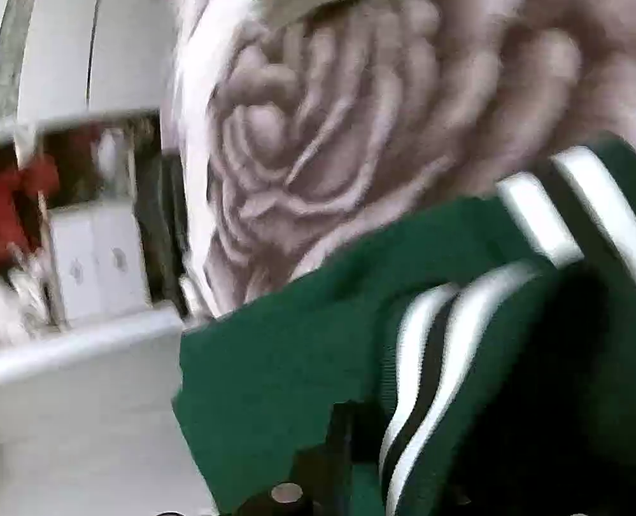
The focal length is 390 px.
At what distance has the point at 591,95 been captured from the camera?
11.2 cm

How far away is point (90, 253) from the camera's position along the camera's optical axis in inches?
55.51

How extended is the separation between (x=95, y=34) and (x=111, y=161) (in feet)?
1.87

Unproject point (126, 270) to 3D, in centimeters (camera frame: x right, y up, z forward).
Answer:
(-79.1, -2.6, 149.2)

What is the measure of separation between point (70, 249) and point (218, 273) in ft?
4.13

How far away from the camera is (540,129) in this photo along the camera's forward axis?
13.4 cm

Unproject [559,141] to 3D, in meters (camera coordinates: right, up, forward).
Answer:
(0.090, 0.049, 0.127)

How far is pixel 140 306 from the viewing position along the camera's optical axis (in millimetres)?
1521

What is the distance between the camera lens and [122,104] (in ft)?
4.44

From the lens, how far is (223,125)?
394mm

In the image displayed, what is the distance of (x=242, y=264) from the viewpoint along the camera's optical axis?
0.39 m

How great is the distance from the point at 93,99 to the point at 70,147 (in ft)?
0.78

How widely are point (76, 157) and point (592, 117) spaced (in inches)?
69.20

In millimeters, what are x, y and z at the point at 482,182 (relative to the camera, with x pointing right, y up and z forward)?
(71, 35, 161)

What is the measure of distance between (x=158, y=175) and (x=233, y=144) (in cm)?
46.1

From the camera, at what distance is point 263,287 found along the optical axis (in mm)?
356

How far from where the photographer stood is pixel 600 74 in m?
0.11
